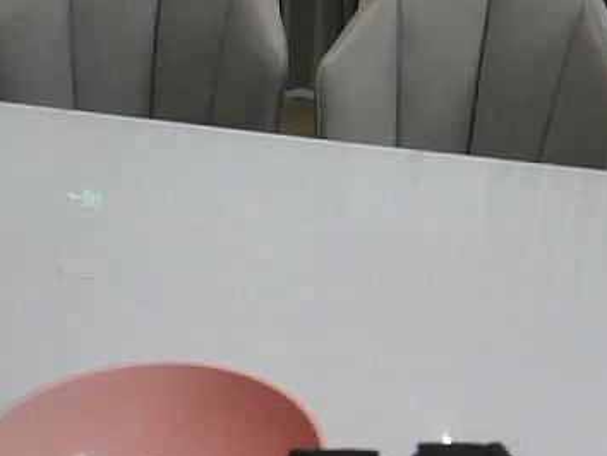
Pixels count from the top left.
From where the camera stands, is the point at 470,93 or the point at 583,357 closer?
The point at 583,357
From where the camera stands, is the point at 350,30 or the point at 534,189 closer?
The point at 534,189
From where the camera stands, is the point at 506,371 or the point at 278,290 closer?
The point at 506,371
